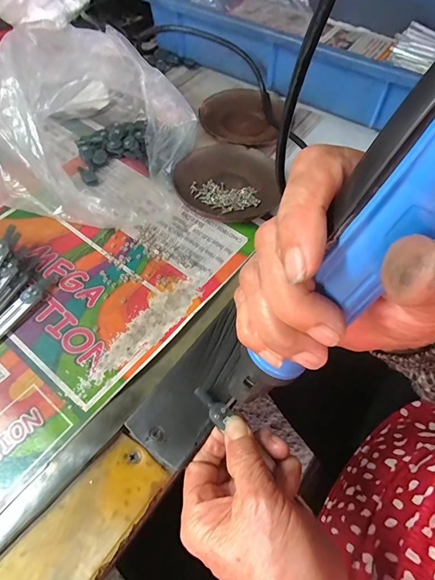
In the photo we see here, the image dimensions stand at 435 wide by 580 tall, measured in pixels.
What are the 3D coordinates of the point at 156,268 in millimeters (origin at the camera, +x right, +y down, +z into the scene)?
(-56, -20, 322)

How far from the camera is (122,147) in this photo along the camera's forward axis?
0.400 metres

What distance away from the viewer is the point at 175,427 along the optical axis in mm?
243

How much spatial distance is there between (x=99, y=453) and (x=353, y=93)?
0.468 meters

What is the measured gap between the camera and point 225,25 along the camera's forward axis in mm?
452

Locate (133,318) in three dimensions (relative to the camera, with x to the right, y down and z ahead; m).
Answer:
(-0.070, 0.024, 0.293)

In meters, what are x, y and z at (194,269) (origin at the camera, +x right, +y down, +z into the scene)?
(-0.021, -0.019, 0.322)

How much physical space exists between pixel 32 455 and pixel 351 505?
0.250 metres

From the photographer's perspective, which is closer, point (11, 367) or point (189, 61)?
point (11, 367)

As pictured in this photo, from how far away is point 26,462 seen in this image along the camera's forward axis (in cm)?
23.0

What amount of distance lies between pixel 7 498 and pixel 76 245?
0.210m

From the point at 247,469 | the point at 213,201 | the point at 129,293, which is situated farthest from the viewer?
the point at 213,201

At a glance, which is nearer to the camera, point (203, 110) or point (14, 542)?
point (14, 542)

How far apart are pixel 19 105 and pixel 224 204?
0.190m

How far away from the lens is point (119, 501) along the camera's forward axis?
0.735ft

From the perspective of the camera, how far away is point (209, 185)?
37.3 centimetres

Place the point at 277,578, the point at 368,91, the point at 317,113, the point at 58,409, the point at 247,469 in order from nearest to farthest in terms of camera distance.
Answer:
1. the point at 277,578
2. the point at 247,469
3. the point at 58,409
4. the point at 368,91
5. the point at 317,113

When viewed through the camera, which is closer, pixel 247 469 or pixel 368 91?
pixel 247 469

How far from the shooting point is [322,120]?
0.459m

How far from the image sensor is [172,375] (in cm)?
26.2

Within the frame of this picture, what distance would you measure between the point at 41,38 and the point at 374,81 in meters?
0.344

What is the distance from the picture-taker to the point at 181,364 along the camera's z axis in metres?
0.267

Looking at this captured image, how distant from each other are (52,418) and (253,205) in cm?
25.5
